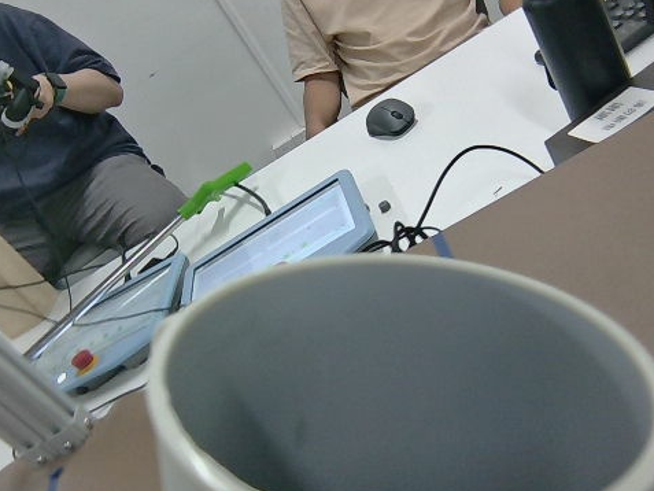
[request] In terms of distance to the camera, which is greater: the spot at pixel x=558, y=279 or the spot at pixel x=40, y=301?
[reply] spot at pixel x=40, y=301
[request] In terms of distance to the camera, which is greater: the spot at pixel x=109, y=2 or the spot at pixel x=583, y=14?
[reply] spot at pixel x=109, y=2
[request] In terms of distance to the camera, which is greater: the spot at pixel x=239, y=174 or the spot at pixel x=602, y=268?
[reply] spot at pixel x=239, y=174
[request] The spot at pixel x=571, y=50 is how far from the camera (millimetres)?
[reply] 622
